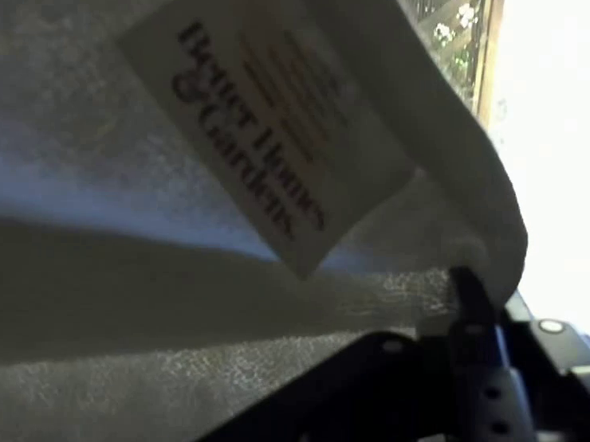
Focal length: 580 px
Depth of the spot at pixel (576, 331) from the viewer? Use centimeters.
11.9
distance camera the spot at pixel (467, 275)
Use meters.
0.152
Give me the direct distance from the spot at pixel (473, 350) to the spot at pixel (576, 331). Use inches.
1.0
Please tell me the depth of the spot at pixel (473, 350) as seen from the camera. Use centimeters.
11.5
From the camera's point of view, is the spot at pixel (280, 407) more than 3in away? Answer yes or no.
Yes
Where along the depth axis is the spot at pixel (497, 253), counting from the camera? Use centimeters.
15.3
